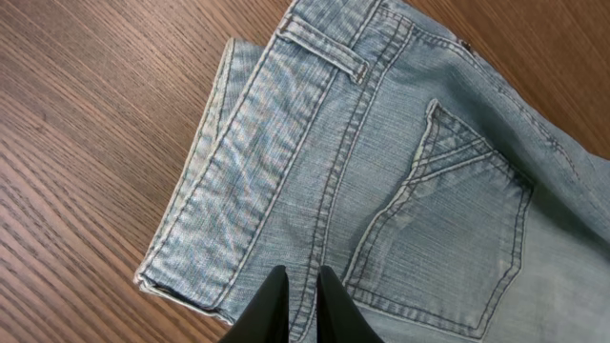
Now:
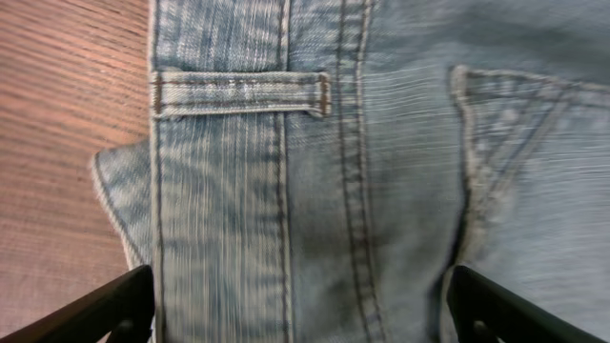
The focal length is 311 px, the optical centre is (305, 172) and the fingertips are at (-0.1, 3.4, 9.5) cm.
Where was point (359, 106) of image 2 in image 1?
[375, 90]
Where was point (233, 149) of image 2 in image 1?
[305, 71]
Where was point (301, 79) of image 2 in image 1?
[355, 58]
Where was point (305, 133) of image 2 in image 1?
[343, 86]
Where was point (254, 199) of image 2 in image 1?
[302, 101]
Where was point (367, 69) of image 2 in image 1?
[388, 75]
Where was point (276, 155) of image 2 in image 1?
[323, 87]
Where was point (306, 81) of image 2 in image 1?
[357, 60]
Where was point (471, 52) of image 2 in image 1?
[444, 97]
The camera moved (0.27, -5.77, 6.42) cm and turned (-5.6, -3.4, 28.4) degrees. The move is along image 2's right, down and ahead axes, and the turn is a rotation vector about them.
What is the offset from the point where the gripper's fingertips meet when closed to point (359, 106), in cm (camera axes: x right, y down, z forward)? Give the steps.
In image 1: (375, 90)
Lens distortion: small
With the camera's turn undone = (375, 90) rotated by (5.6, 3.4, -28.4) degrees = (339, 27)
Shift in y = 27 - 106 = -79 px
Pixels from centre = 27 - 172 = -145 px
Depth = (focal length * move down - pixels from centre * move ahead) / shift = (311 * (-5.77) - (-145) * 6.42) / (-79) = (-1794.47 - (-930.9)) / (-79) = -863.57 / (-79) = 10.9 cm
Right of the camera = (x - centre x) * depth / focal length = (359 - 305) * 10.9 / 311 = 1.9 cm
Down from the camera = (y - centre y) * depth / focal length = (106 - 172) * 10.9 / 311 = -2.3 cm
From the fingertips = (right, down, depth) - fingertips = (1.9, -2.3, 10.9) - (-0.1, 3.4, 9.5) = (2.0, -5.7, 1.4) cm
Between the fingers? no
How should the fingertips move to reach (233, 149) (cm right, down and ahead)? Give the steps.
In image 1: (305, 71)
Lens distortion: small
With the camera's turn undone = (305, 71) rotated by (5.6, 3.4, -28.4) degrees = (266, 46)
Shift in y = 46 - 149 = -103 px
Pixels from centre = 46 - 172 = -126 px
Depth = (focal length * move down - pixels from centre * move ahead) / shift = (311 * (-5.77) - (-126) * 6.42) / (-103) = (-1794.47 - (-808.92)) / (-103) = -985.55 / (-103) = 9.6 cm
Right of the camera = (x - centre x) * depth / focal length = (233 - 305) * 9.6 / 311 = -2.2 cm
Down from the camera = (y - centre y) * depth / focal length = (149 - 172) * 9.6 / 311 = -0.7 cm
From the fingertips = (right, down, depth) - fingertips = (-2.2, -0.7, 9.6) - (-0.1, 3.4, 9.5) = (-2.1, -4.1, 0.1) cm
Between the fingers? no
